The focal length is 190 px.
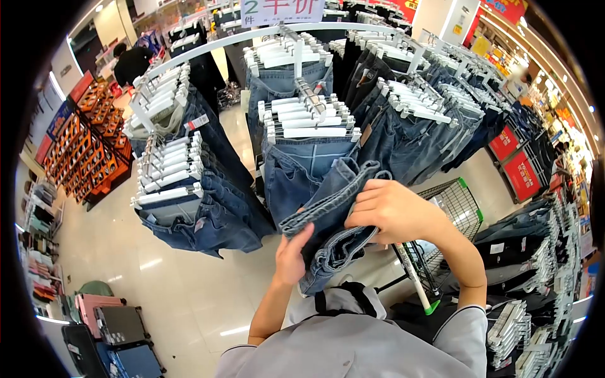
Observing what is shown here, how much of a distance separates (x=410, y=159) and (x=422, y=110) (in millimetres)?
450

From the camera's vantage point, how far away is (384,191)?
247 millimetres

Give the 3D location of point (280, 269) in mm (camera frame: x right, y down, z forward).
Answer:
(-47, 103, 276)

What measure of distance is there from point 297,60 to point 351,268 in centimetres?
164.9

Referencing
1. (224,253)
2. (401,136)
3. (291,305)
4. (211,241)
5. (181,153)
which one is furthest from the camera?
(224,253)

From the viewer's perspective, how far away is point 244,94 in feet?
2.095

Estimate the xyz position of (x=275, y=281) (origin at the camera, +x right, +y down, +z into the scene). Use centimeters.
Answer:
(-6.0, 13.2, 29.8)

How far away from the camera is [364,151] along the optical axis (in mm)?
1033

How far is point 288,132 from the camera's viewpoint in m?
0.583

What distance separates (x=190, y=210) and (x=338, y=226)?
0.572 meters

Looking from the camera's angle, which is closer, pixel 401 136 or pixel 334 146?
pixel 334 146

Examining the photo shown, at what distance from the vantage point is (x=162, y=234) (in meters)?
0.576

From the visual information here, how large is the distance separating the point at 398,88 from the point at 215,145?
33.44 inches

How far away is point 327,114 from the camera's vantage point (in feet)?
1.987

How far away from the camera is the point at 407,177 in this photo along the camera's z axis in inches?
63.20

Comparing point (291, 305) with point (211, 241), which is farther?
point (211, 241)

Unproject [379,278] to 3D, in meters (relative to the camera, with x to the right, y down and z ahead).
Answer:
(0.599, 0.680, 1.551)

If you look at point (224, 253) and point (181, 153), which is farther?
point (224, 253)

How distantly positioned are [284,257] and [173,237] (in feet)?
2.099

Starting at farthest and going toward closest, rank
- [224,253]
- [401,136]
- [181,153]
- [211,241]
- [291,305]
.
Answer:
[224,253] > [401,136] > [211,241] > [291,305] > [181,153]

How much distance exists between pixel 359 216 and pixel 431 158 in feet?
4.589

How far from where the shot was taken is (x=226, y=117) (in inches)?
87.08

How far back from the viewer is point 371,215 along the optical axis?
0.766 feet
